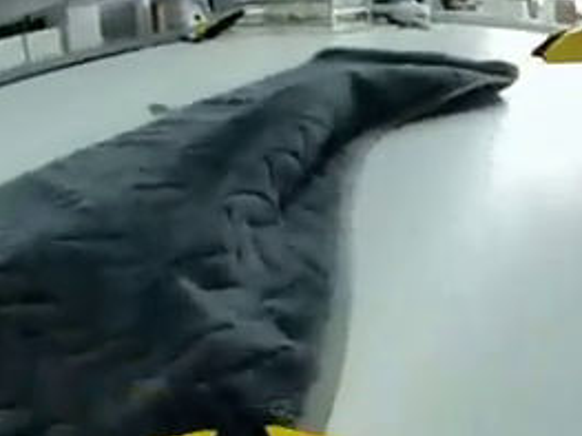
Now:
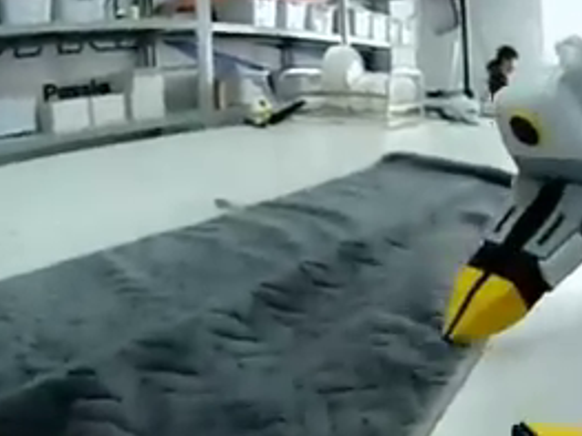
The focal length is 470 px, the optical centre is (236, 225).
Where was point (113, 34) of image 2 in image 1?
out of view
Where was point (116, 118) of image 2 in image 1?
[52, 52]
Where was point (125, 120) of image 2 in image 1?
[61, 53]
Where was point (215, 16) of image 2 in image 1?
out of view
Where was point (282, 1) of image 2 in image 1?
out of view
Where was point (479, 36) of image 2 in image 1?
out of view
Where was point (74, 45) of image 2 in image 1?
out of view
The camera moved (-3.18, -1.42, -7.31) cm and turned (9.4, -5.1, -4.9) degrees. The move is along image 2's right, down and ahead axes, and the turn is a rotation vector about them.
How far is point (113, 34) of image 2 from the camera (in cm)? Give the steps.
In image 1: out of view, so can't triangulate
Estimated depth ≈ 287.5 cm
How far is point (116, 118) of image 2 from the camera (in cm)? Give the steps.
In image 1: (52, 52)
Lens distortion: too large to triangulate
Estimated depth ≈ 265.6 cm
